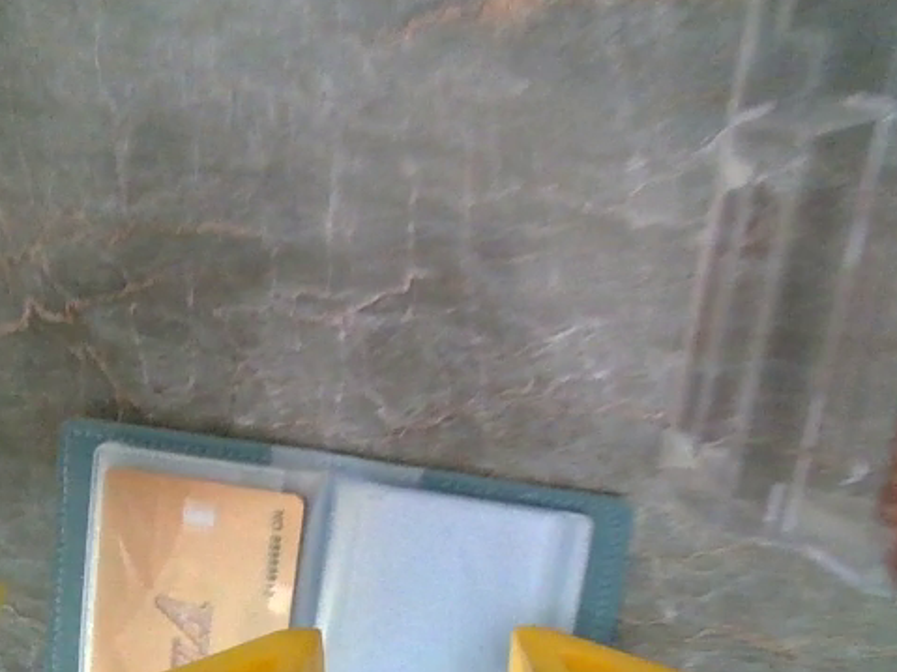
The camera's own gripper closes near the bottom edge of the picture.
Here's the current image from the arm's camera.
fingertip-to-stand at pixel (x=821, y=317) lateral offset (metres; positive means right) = +0.105
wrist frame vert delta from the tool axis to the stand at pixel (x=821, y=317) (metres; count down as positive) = -0.005
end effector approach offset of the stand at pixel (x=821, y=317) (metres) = 0.110
